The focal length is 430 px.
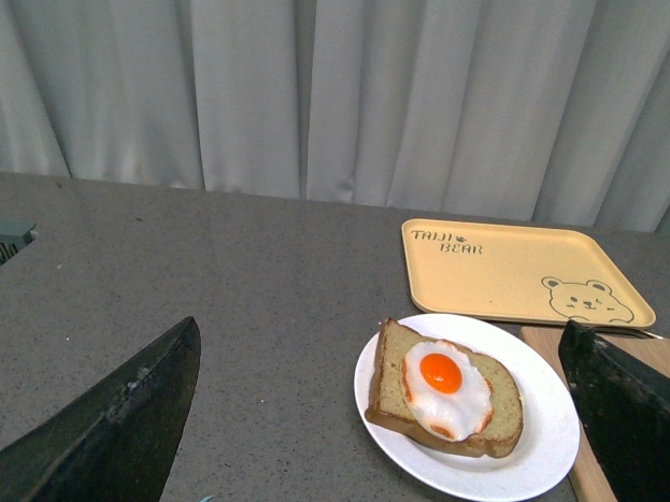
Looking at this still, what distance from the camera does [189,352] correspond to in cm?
9.0

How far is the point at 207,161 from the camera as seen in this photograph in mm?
751

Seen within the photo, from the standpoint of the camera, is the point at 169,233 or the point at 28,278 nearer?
the point at 28,278

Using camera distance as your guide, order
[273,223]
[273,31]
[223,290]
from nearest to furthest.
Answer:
[223,290], [273,31], [273,223]

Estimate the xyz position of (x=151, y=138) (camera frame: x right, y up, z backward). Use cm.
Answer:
(-31.3, 19.2, -73.0)

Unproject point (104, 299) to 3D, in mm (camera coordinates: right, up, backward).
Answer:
(-278, -58, -516)

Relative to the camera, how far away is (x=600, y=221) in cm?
75.6

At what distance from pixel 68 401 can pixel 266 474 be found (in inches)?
7.93

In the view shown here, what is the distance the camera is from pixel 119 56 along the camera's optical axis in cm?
64.2

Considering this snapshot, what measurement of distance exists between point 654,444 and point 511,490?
0.301 metres

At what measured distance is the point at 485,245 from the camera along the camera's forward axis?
67.1 cm

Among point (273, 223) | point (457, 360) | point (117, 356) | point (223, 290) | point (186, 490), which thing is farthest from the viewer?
point (273, 223)

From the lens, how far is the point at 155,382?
0.076 m

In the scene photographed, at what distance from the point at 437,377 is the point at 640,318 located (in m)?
0.347

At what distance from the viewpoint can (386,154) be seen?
2.329 ft

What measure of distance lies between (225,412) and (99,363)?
148mm

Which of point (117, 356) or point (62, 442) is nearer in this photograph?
point (62, 442)

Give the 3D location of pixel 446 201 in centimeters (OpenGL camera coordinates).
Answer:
(19.4, 8.6, -74.6)

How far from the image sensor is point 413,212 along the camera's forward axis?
2.478 ft

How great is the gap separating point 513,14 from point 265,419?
0.597 metres

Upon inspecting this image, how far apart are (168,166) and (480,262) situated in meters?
0.557

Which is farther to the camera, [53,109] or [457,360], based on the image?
[53,109]

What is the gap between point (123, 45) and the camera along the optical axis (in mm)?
632
